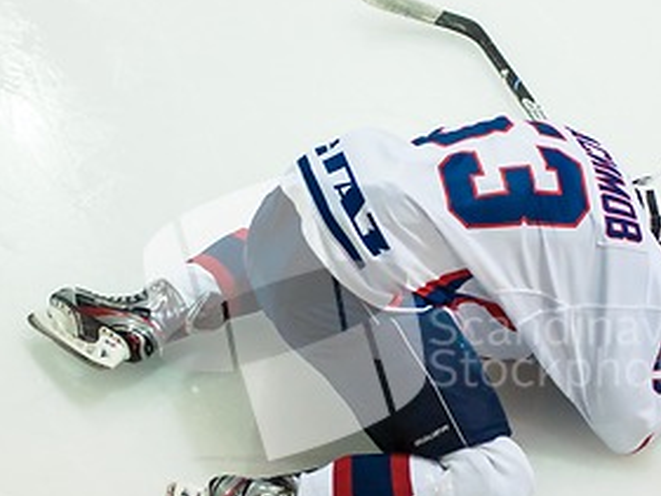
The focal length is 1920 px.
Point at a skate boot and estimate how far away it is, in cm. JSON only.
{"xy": [114, 323], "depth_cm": 421.5}
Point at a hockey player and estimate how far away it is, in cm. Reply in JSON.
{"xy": [408, 334], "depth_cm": 395.9}
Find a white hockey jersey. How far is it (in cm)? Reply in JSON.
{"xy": [513, 255], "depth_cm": 394.7}
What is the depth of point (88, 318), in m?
4.222
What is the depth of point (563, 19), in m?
5.633
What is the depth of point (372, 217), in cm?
391.2
